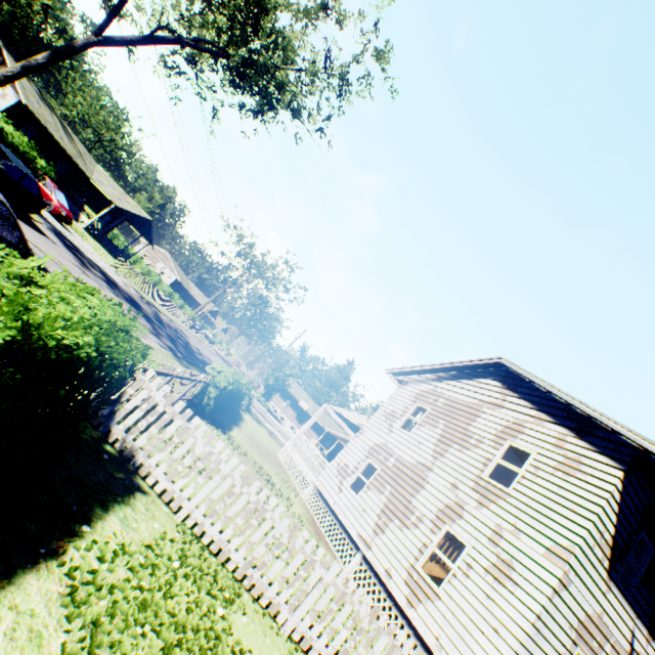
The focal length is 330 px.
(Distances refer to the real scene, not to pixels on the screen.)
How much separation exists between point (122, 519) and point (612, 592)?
1195 cm

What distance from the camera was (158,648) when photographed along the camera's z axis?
124 inches

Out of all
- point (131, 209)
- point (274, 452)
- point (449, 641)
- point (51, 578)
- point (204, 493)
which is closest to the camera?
point (51, 578)

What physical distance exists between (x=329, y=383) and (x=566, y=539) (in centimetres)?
6569

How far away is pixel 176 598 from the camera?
3996 mm

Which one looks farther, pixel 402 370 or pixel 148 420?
pixel 402 370

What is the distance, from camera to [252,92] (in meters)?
21.8

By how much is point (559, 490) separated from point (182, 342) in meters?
26.5

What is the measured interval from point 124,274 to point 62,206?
7975 millimetres

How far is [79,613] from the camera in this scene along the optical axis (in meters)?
2.87

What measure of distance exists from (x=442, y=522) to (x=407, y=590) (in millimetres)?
2174

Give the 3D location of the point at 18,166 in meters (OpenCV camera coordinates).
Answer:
(-12.34, -6.45, 13.10)

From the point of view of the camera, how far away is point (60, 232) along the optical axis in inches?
784

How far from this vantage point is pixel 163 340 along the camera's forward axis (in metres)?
19.8

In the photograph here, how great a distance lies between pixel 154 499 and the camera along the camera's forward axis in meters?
5.29

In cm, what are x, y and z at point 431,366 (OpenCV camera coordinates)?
(523, 198, 1648)

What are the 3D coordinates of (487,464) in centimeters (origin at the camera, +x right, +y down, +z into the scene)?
(543, 463, 1111)

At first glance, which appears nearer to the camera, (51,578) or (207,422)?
(51,578)

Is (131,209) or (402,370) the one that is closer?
(402,370)

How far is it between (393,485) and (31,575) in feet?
39.7

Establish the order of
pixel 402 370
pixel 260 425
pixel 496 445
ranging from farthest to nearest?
1. pixel 260 425
2. pixel 402 370
3. pixel 496 445

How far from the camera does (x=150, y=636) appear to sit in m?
3.27

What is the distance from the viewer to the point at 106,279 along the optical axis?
20375mm
